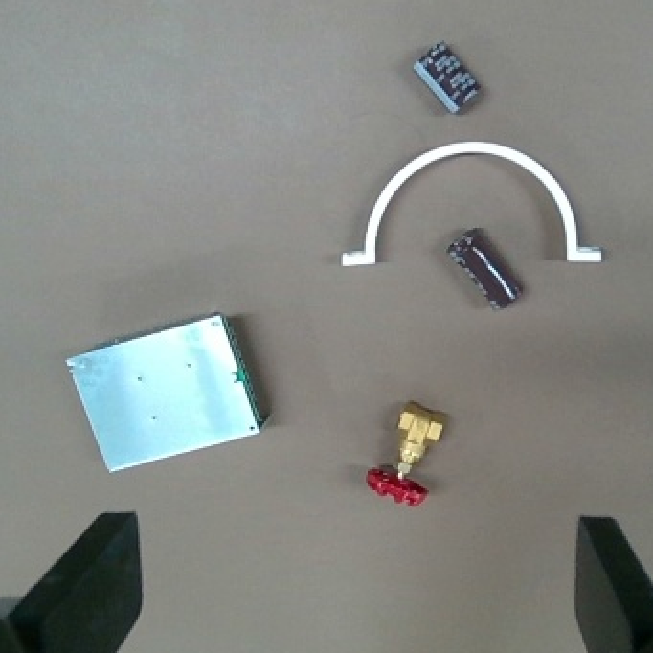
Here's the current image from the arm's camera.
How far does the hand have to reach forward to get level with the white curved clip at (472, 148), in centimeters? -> around 40.4 cm
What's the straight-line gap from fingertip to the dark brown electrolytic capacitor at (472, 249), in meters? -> around 0.414 m
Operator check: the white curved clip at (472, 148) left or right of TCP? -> right
